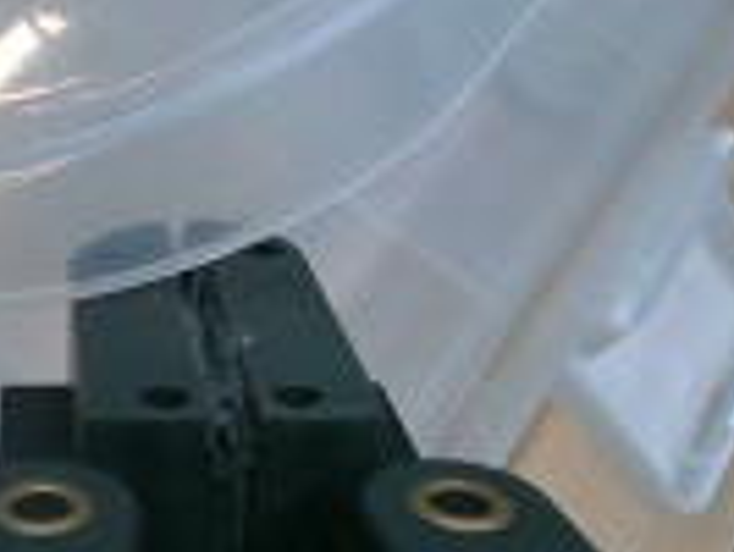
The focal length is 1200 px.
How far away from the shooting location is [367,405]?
0.291 feet

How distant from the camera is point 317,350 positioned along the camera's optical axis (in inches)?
3.80

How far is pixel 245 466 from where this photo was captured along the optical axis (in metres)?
0.088

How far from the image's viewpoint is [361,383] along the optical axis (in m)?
0.092

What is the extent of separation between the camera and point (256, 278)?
0.113 m

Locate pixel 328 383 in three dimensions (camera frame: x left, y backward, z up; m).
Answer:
(0.003, -0.091, -0.008)

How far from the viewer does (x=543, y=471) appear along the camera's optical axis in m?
0.334

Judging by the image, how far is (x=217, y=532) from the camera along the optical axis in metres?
0.088

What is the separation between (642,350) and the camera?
272 millimetres

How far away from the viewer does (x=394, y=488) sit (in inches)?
3.16

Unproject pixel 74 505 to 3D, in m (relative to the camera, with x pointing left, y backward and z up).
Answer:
(0.019, -0.076, -0.015)
